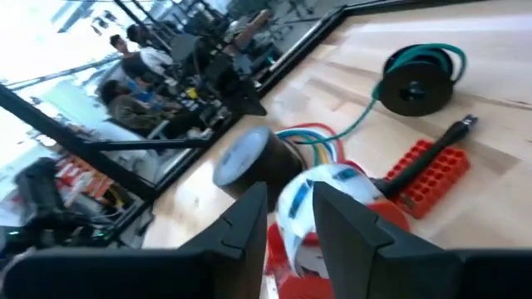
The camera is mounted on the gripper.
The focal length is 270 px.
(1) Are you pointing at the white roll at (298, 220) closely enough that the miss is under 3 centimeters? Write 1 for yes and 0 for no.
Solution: 0
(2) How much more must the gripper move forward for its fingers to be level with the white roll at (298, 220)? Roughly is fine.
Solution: 5 centimeters in the pointing direction.
